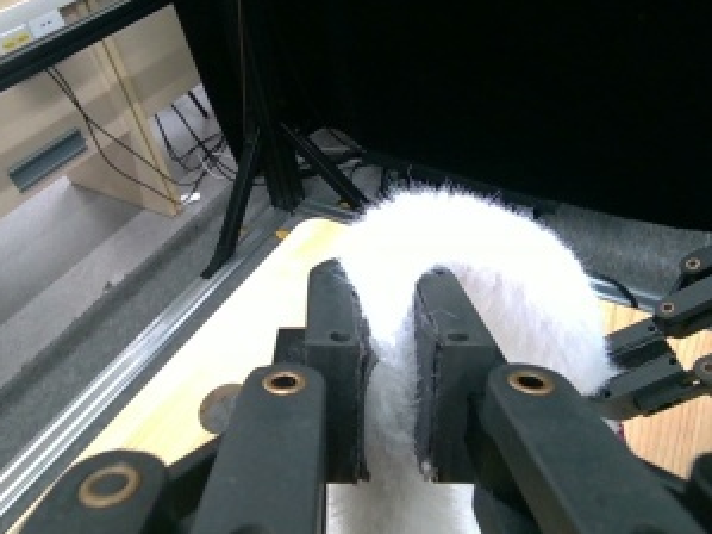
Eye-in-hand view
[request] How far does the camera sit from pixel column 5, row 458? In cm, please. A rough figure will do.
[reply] 108
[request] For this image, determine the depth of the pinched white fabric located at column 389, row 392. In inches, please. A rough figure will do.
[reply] 4
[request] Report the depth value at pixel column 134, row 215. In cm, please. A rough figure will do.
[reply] 167
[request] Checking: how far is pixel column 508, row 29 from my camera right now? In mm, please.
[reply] 1138
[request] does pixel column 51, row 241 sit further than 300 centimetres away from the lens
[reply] nope
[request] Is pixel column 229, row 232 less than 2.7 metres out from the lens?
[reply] yep
